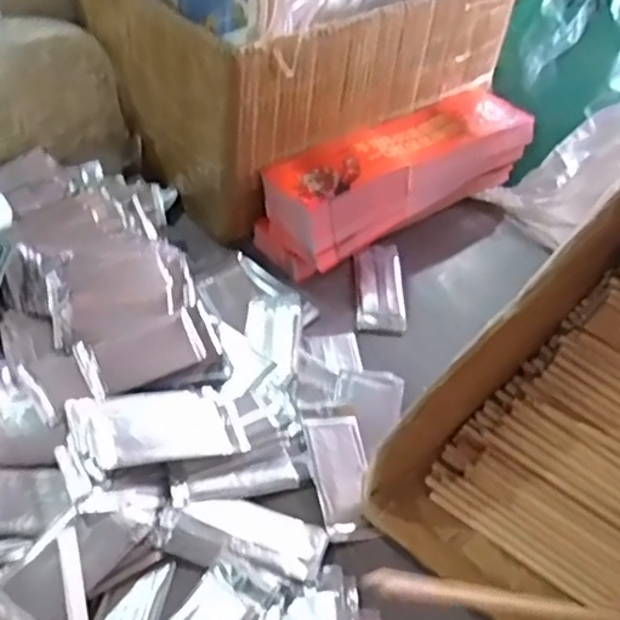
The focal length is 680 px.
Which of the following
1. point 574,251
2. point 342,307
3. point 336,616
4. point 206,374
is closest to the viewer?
point 336,616

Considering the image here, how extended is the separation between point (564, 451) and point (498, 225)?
0.37m

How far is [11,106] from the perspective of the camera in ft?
2.36

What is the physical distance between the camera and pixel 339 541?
0.52 m

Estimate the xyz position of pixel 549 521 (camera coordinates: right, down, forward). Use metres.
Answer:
(0.184, 0.163, 0.524)

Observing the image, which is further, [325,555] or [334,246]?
[334,246]

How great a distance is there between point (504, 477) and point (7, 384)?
1.344 feet

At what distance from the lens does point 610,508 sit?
0.52m

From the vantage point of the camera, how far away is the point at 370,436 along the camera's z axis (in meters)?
0.58

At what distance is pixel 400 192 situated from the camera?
73.3 centimetres

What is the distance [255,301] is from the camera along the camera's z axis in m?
0.66

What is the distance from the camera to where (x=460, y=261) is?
0.79 metres

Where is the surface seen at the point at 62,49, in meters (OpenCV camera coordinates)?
(-0.258, -0.269, 0.727)

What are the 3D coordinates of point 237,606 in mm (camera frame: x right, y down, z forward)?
(-51, 207, 460)

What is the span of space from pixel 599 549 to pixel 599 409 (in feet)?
0.36

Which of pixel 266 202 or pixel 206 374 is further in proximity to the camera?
pixel 266 202

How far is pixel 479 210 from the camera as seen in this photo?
0.85 metres

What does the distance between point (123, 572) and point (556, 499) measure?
33.4 cm

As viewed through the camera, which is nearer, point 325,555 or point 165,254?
point 325,555

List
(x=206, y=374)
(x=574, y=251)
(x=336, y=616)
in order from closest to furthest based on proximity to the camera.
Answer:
(x=336, y=616)
(x=574, y=251)
(x=206, y=374)

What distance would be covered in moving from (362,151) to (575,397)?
0.33 meters

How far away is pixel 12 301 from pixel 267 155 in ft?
0.93

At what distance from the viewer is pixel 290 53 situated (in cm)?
64.0
